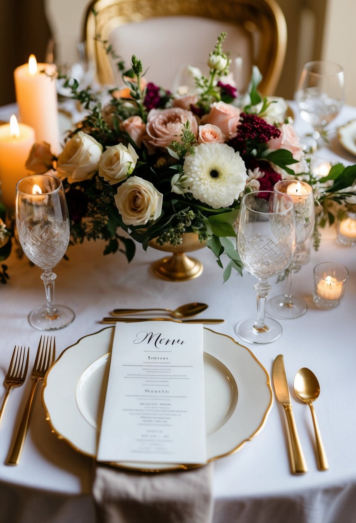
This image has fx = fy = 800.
[request] How far away does the menu card sit from the point where this was shot (mm)? Roughly is fine.
[reply] 982 mm
[request] Give me the depth of the teaspoon at column 309, row 396. I need it in mm. Roughly is fine.
[reply] 1005 mm
[request] What is the distance between the camera and the gold knife at column 176, row 321 (mm)? Roughly is fine.
[reply] 1102 mm
